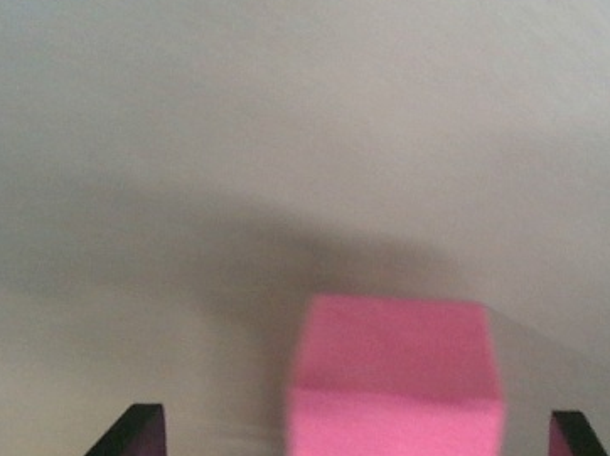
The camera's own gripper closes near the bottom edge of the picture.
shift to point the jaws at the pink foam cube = 0.9 cm right, 0.4 cm down
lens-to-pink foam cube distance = 16.7 cm
